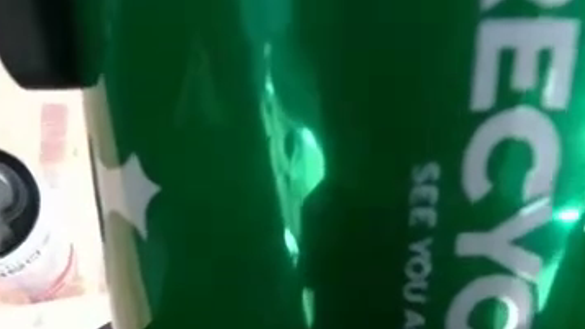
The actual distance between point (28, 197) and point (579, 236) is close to 0.239 metres.
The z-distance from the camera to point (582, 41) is 0.047 metres.
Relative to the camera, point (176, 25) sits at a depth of 0.050 metres.
